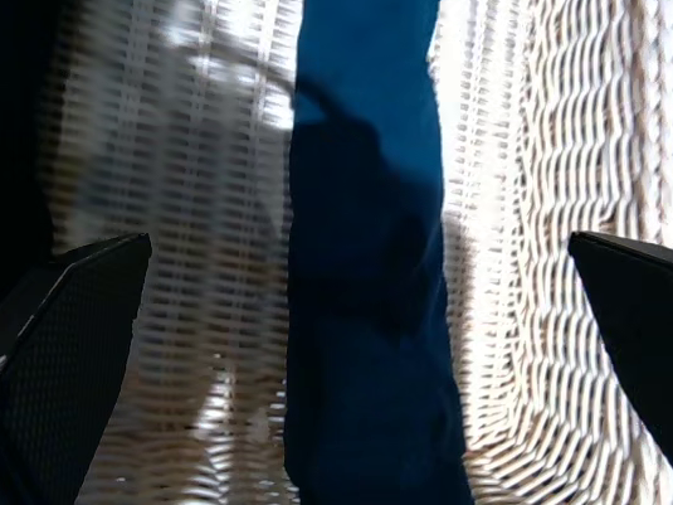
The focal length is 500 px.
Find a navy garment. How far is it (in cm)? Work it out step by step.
Position in the image: (390, 309)
Edges: (293, 207), (441, 200)
Span in the image = √((441 − 293)² + (207 − 200)²) = 148 px
Real span ≈ 5.8 cm
Distance = focal length × real span ÷ span in the image = 500 × 5.8 ÷ 148 = 19.6 cm
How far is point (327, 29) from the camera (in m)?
0.189
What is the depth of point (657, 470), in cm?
18.1
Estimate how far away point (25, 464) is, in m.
0.062
